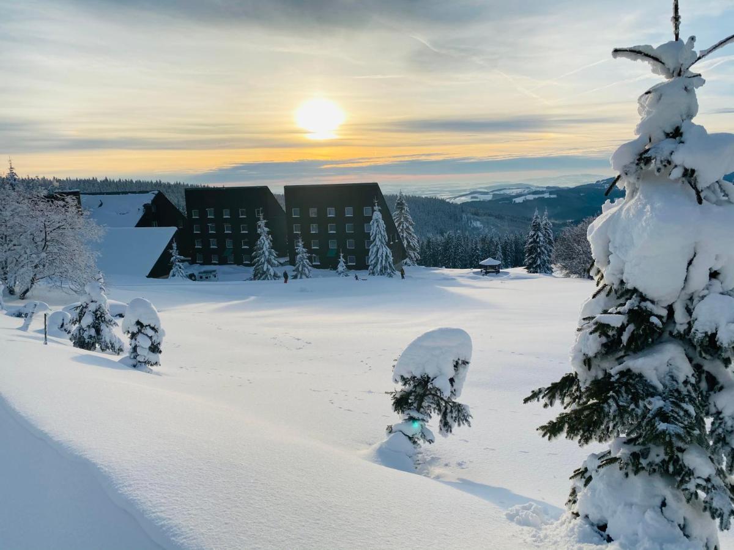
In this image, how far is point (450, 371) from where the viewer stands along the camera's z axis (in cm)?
823

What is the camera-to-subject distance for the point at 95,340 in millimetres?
15961

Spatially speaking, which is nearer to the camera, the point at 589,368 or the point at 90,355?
the point at 589,368

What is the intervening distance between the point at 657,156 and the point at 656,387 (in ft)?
7.07

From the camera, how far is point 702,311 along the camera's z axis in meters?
4.17

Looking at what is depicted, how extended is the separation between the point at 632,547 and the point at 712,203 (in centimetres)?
323

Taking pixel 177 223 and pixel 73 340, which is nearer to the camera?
pixel 73 340

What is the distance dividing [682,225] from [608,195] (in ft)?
2.54

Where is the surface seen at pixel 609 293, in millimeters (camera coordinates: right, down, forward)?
(2549, 190, 4867)

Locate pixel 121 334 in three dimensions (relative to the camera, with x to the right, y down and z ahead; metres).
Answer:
(-10.65, 2.59, 20.09)

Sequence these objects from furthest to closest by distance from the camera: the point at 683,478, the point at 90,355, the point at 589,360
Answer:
the point at 90,355
the point at 589,360
the point at 683,478

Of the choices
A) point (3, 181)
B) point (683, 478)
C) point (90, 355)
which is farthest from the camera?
point (3, 181)

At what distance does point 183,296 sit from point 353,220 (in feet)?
85.7

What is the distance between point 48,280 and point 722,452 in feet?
115

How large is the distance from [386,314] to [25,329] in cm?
1785

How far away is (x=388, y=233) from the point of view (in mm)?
56250

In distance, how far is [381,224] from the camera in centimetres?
5159

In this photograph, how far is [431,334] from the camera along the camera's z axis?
27.5ft

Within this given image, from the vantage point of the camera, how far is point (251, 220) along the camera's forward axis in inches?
2263

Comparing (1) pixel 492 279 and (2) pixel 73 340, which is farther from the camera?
(1) pixel 492 279

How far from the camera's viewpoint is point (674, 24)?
182 inches

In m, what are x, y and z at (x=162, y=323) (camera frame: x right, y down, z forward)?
(-10.07, 2.39, 22.80)

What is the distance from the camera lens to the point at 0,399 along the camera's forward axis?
5.45 m
